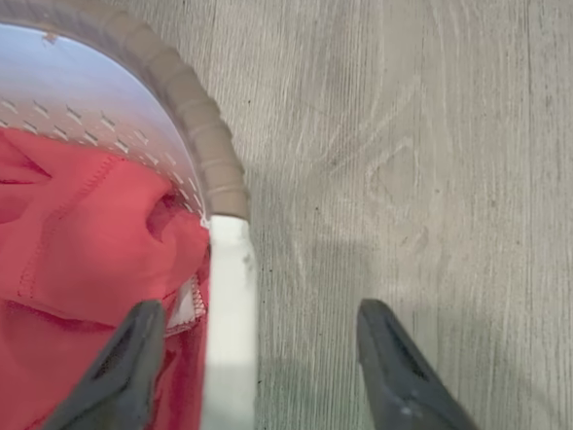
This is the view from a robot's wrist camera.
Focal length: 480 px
<question>hey which is further back, the spot at (559, 153) or the spot at (99, 184)</question>
<answer>the spot at (559, 153)</answer>
<question>What's the camera's distance to the spot at (293, 159) in centimeters? No need to be exact. Spell it out.</question>
<answer>twenty-seven centimetres</answer>
<question>distance the spot at (293, 159) and the spot at (288, 280)
Give it in centimeters. No need to be exact. Spell it out.</question>
<answer>seven centimetres</answer>
<question>Depth reading at the spot at (288, 280) in centimeters? No need to be exact. Spell it out.</question>
<answer>twenty-six centimetres</answer>
<question>Going by depth from the camera, is the spot at (534, 318) the nearer one relative to the spot at (85, 158)? True or false?</question>
<answer>false</answer>
